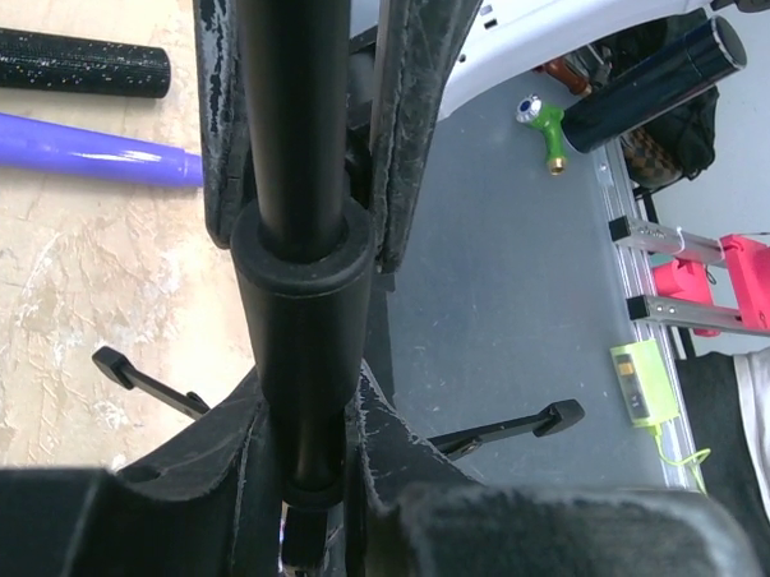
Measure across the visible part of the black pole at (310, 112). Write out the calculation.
Actual size ≈ 1.0 cm
Endpoints: (248, 112), (345, 112)
Size in the image = 345 - 248 = 97 px
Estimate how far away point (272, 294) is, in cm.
7.0
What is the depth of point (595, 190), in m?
0.765
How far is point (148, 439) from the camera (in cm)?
36.9
